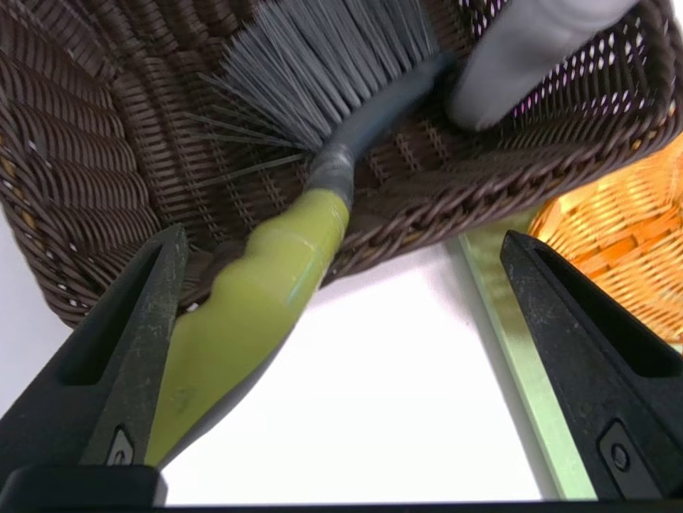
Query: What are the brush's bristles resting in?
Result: The dark brown woven basket
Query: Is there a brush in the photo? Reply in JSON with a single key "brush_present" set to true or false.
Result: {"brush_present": true}
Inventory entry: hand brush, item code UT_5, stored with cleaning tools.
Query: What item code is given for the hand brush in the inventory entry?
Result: The item code for the hand brush is UT_5.
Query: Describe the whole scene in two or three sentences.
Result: A brush with grey bristles and a yellow-green and grey handle lies partly in a dark brown woven basket, along with a pale grey object. An orange woven basket is partly visible at the right, near a light green strip, and there is a bright white surface below. Two dark gripper fingers reach in from the left and right edges.
Query: What distance separates pixel x=391, y=344 from the camera? Roughly is fine.
Result: about 0.28m
